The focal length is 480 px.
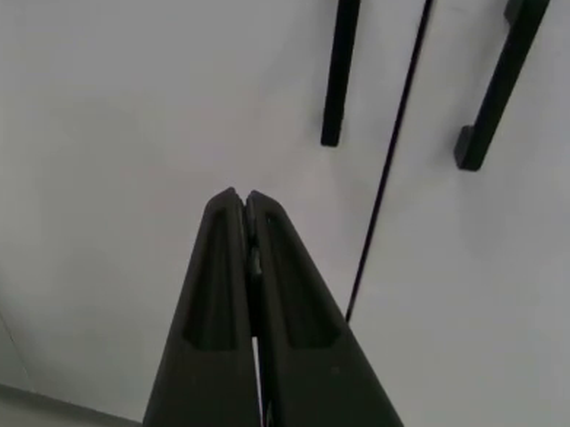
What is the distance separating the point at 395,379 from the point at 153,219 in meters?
0.239

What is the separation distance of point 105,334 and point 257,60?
0.350 metres

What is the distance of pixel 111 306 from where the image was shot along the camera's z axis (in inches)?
17.56

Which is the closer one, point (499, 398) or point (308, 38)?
point (308, 38)

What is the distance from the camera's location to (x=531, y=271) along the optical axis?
317 millimetres

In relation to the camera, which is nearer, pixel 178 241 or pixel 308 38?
pixel 308 38

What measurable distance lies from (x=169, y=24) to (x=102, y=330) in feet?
1.115

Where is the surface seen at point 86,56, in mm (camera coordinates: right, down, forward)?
(-123, -99, 281)

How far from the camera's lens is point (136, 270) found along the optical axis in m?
0.405

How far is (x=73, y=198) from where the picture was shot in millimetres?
360

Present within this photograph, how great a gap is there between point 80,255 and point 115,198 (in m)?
0.089

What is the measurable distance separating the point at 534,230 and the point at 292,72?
0.550ft

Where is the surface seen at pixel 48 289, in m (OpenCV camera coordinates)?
(-0.237, 0.077, 0.446)

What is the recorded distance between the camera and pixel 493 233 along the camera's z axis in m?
0.302

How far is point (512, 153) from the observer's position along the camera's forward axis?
26.5 centimetres

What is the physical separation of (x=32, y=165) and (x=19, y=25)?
4.40 inches

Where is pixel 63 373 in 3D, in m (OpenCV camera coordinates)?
(-0.277, 0.203, 0.554)

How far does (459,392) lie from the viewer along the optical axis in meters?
0.407

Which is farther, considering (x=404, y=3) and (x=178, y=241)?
(x=178, y=241)

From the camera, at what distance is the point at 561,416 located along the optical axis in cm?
40.1

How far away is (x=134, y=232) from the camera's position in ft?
1.233
